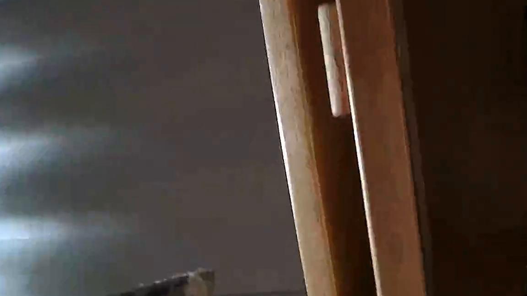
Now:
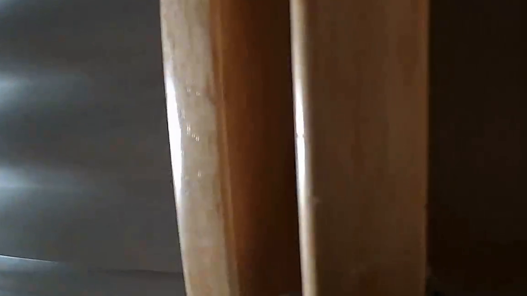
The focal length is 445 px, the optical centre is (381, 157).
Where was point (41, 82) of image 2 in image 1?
[70, 138]
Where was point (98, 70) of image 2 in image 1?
[123, 121]
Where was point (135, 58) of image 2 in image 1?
[156, 106]
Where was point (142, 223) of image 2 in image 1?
[180, 253]
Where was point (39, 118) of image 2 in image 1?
[73, 170]
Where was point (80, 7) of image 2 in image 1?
[99, 66]
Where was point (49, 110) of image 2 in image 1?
[81, 162]
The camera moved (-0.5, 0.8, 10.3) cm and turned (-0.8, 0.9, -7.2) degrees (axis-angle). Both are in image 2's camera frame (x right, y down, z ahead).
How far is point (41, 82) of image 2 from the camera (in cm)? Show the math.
Same point in image 1: (70, 138)
Lens distortion: too large to triangulate
Depth by eye ≈ 94.0 cm
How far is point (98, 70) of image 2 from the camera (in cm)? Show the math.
Same point in image 1: (123, 121)
Lens distortion: too large to triangulate
Depth by eye ≈ 92.5 cm
